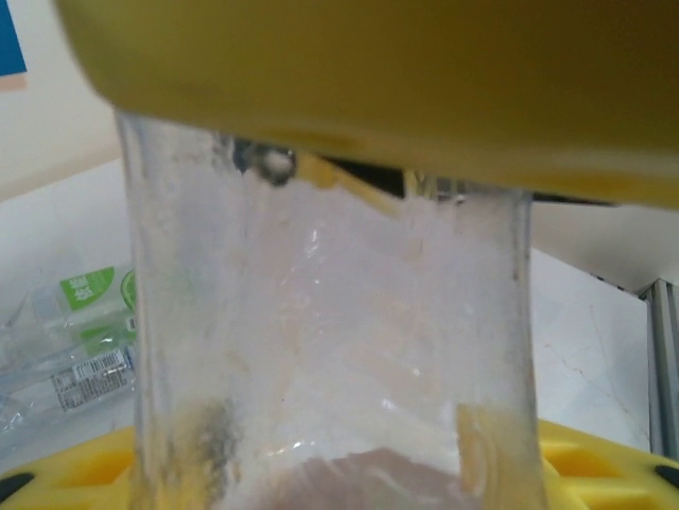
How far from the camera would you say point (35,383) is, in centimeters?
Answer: 31.9 centimeters
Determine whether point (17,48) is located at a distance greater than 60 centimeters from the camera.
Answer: no
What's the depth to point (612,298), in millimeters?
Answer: 531 millimeters
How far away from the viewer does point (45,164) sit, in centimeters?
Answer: 49.8 centimeters
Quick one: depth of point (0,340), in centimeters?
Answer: 33.7 centimeters
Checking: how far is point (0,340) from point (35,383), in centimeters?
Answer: 5.4 centimeters
